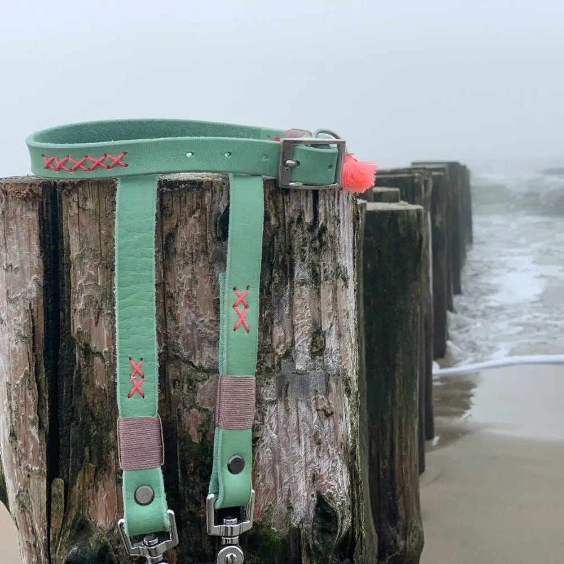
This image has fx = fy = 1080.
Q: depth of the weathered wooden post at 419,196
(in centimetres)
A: 185.7 cm
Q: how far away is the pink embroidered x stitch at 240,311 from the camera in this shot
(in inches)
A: 25.7 in
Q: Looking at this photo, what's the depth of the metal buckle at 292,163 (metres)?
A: 0.654 m
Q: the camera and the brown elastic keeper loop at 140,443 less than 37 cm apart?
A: No
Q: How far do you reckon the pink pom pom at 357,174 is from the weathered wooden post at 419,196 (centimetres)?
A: 119.8 cm
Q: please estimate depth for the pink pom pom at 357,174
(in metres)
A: 0.677 m
